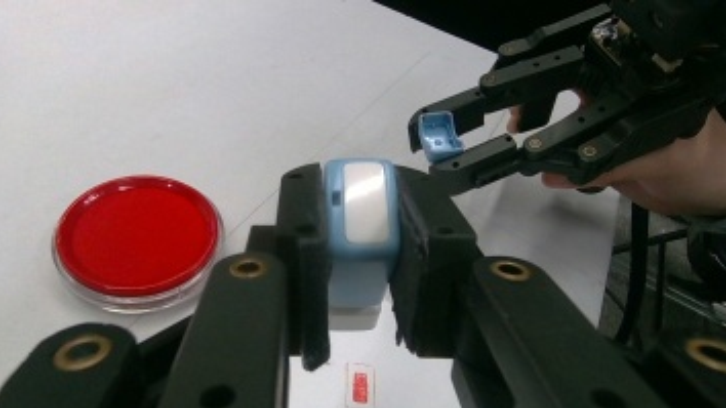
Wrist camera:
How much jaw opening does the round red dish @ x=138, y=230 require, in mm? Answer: 75 millimeters
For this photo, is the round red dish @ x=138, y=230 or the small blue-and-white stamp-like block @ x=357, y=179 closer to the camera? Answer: the small blue-and-white stamp-like block
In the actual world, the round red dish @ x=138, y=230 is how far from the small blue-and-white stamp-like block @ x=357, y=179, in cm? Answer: 15.8 centimeters
